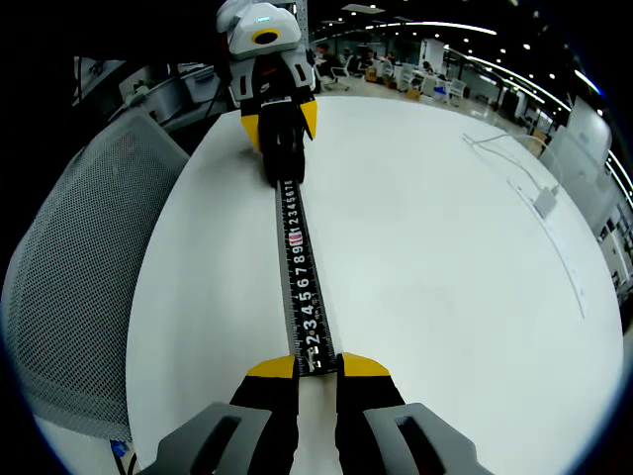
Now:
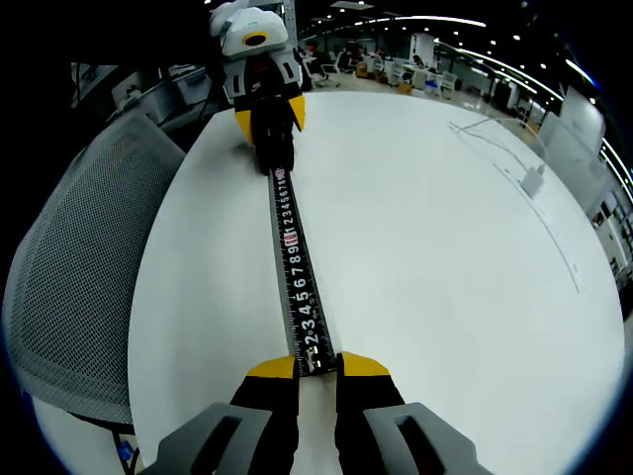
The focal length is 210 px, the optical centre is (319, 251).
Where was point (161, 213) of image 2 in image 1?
[162, 219]
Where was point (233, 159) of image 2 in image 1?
[239, 165]
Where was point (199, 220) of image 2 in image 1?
[201, 230]
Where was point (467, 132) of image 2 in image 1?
[481, 146]
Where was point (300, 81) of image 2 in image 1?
[312, 85]
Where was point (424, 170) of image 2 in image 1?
[437, 185]
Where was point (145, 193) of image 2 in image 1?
[147, 196]
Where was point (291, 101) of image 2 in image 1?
[302, 106]
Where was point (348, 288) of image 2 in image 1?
[358, 314]
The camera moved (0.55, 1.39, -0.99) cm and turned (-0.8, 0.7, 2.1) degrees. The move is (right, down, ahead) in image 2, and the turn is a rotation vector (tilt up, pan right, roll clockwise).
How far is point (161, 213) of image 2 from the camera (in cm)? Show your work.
In image 1: (162, 219)
Lens distortion: too large to triangulate
Depth by eye ≈ 21.0 cm
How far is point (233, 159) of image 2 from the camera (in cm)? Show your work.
In image 1: (239, 165)
Lens distortion: too large to triangulate
Depth by eye ≈ 26.5 cm
